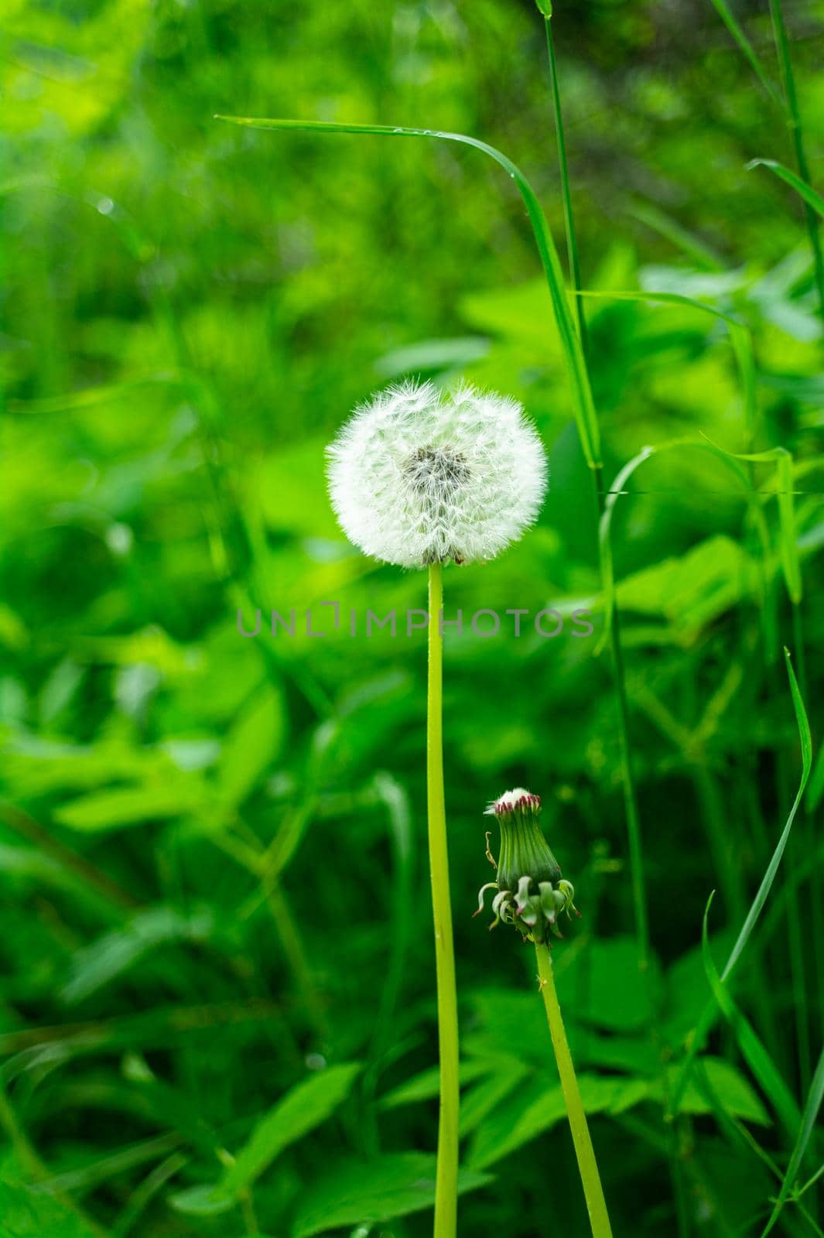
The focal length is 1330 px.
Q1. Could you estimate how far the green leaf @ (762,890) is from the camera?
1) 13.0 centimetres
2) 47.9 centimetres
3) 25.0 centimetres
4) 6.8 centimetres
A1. 3) 25.0 centimetres

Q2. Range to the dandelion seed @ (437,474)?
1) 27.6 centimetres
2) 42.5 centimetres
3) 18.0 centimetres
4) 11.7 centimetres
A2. 1) 27.6 centimetres

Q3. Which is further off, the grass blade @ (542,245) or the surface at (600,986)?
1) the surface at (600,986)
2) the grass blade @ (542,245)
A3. 1) the surface at (600,986)

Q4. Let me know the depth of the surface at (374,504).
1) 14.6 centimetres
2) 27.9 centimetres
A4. 2) 27.9 centimetres

